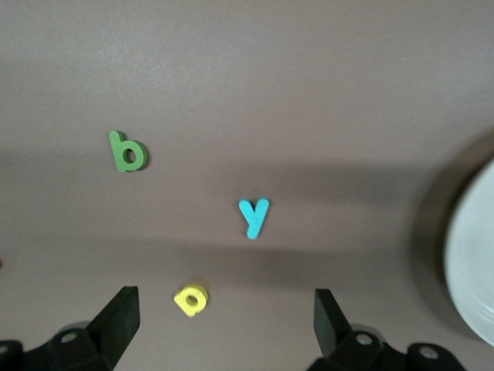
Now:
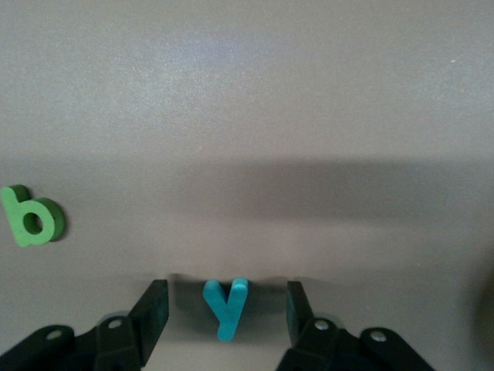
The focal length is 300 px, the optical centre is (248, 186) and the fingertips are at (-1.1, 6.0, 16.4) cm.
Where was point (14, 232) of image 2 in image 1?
[116, 161]
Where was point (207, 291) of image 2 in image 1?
[242, 204]
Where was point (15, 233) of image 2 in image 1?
[117, 162]
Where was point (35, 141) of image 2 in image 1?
[131, 102]
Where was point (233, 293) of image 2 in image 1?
[259, 205]
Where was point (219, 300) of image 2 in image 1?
[249, 210]
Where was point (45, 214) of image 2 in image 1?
[137, 150]
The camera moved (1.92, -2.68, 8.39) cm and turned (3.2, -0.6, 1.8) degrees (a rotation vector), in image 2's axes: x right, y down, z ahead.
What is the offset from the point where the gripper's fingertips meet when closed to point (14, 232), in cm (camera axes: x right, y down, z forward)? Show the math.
Match in image 1: (116, 161)
Lens distortion: small
Without the rotation = (116, 161) rotated by (-3.2, 0.6, -1.8) degrees = (120, 182)
Disparity in x = 120 - 14 = 106 px
Pixels from centre = 120 - 248 = -128 px
Depth = (focal length · move right - pixels from centre · move ahead) / disparity = (300 · 1.92 - (-128) · 8.39) / 106 = (576 - (-1073.92)) / 106 = 1649.92 / 106 = 15.6 cm
Right of the camera ≈ -12.4 cm
Down from the camera ≈ 2.4 cm
Offset = (right, down, depth) - fingertips = (-12.4, 2.4, 15.6) - (-1.1, 6.0, 16.4) = (-11.3, -3.6, -0.8) cm
If I closed now, would that point be between the fingertips? no
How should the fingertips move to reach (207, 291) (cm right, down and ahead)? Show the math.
Match in image 1: (242, 204)
Lens distortion: small
Without the rotation = (242, 204) rotated by (-3.2, 0.6, -1.8) degrees = (246, 221)
Disparity in y = 221 - 291 = -70 px
Pixels from centre = 221 - 186 = 35 px
Depth = (focal length · move down - pixels from centre · move ahead) / disparity = (300 · (-2.68) - 35 · 8.39) / (-70) = (-804 - 293.65) / (-70) = -1097.65 / (-70) = 15.7 cm
Right of the camera = (x - centre x) · depth / focal length = (207 - 248) · 15.7 / 300 = -2.1 cm
Down from the camera = (y - centre y) · depth / focal length = (291 - 186) · 15.7 / 300 = 5.5 cm
Offset = (right, down, depth) - fingertips = (-2.1, 5.5, 15.7) - (-1.1, 6.0, 16.4) = (-1.0, -0.5, -0.7) cm
If I closed now, would that point be between the fingertips? yes
